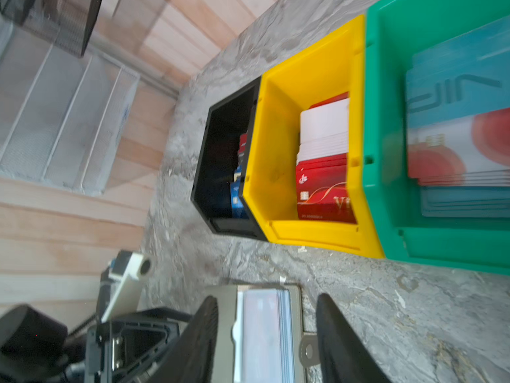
1. how far should the hand go to the side and up or down to be in front of the teal VIP credit card at pixel 495,71
6.4 in to the right, 3.2 in up
2. Is the green bin at pixel 385,122 positioned less than 8 in from the arm's fingertips? (yes/no)
yes
3. How far ahead of your fingertips is the teal VIP credit card at pixel 495,71, counting only the way the gripper faces?
approximately 4.2 in
